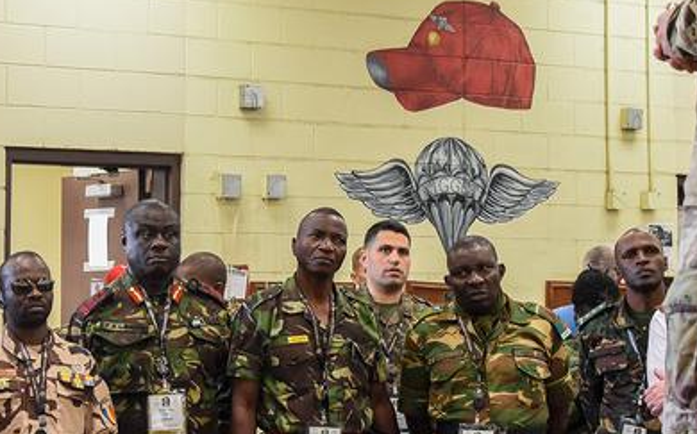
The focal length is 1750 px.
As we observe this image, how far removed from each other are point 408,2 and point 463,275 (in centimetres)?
407

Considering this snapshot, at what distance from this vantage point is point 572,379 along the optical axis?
20.9 feet

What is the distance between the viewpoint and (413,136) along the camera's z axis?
1007 cm

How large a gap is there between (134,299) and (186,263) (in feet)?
4.60

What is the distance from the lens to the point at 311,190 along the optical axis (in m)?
9.67

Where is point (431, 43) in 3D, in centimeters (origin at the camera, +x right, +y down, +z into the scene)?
(48, -100, 1015)

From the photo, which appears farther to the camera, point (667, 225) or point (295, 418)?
point (667, 225)

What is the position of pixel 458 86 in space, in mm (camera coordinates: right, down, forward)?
(640, -762, 10251)

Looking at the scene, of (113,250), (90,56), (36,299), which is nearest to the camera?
(36,299)

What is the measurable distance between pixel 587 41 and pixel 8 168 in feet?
12.7

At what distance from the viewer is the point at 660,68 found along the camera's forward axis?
11.1 m

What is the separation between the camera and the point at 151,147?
914cm

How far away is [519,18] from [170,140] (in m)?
2.47

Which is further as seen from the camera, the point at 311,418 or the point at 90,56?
the point at 90,56

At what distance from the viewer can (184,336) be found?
629 centimetres

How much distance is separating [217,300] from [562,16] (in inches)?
187

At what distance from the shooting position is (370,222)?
9794mm

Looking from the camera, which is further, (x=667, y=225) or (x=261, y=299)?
(x=667, y=225)

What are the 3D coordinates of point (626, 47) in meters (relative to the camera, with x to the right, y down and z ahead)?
(1.72, -1.05, 10.92)

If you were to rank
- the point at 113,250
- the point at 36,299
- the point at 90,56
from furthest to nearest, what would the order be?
the point at 113,250, the point at 90,56, the point at 36,299

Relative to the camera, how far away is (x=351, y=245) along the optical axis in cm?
980

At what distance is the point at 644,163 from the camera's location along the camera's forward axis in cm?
1099

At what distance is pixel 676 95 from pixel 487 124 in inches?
60.3
